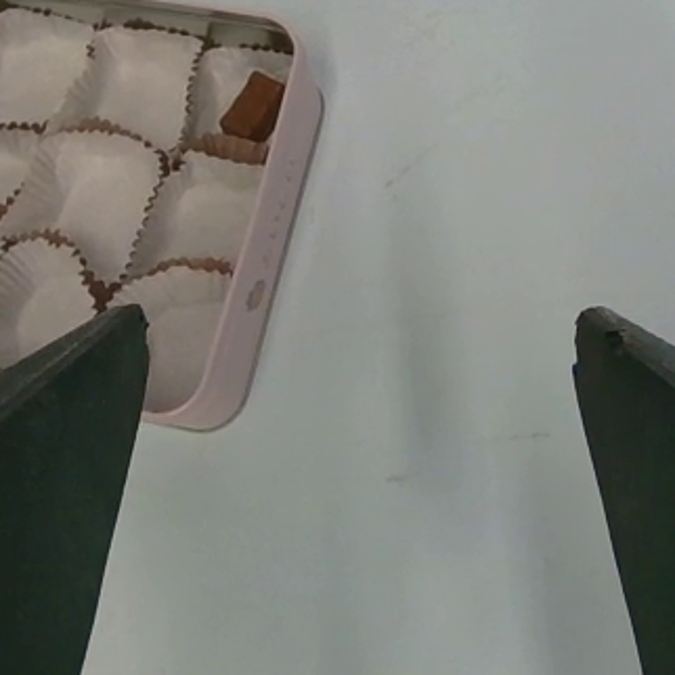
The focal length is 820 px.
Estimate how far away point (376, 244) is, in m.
0.379
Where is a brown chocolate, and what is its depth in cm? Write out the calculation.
Location: (254, 114)
Edges: (240, 138), (267, 78)
Size in pixels = √((267 − 240)² + (138 − 78)²) = 66 px
Actual size ≈ 3.1 cm
Distance from the camera = focal length × actual size ÷ size in pixels = 820 × 3.1 ÷ 66 = 38.5 cm
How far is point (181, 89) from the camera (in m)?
0.403
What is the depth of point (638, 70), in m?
0.388
